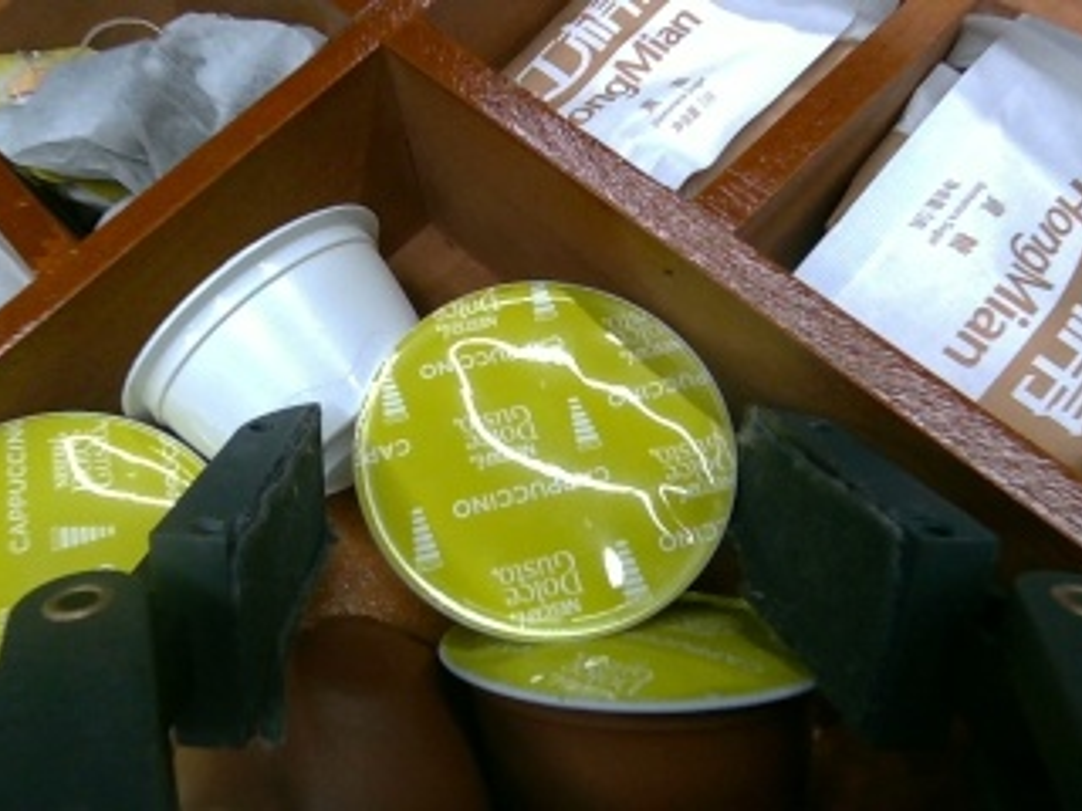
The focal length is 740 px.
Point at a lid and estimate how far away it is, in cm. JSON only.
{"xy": [549, 440], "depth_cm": 8.6}
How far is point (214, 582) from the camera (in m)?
0.06
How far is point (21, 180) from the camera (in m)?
0.12
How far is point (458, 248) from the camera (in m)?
0.14
